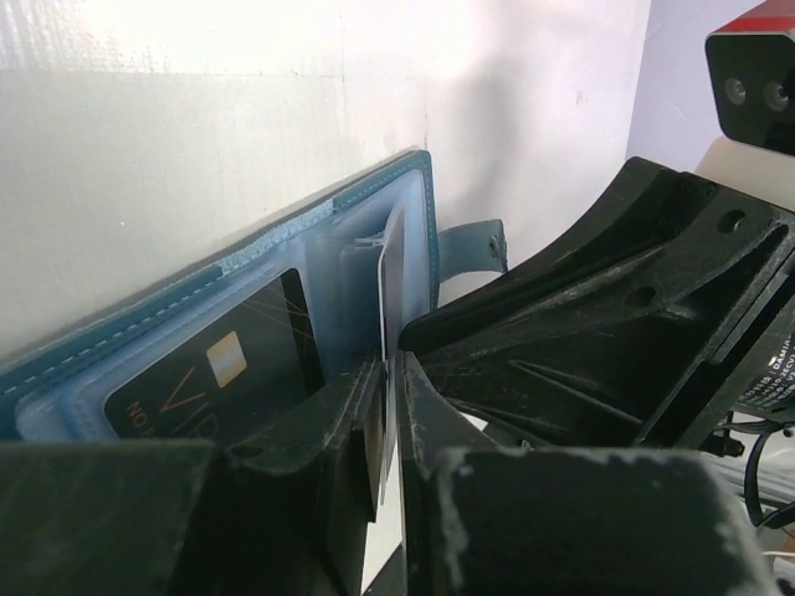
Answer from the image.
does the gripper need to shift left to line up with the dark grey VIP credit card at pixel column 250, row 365 yes
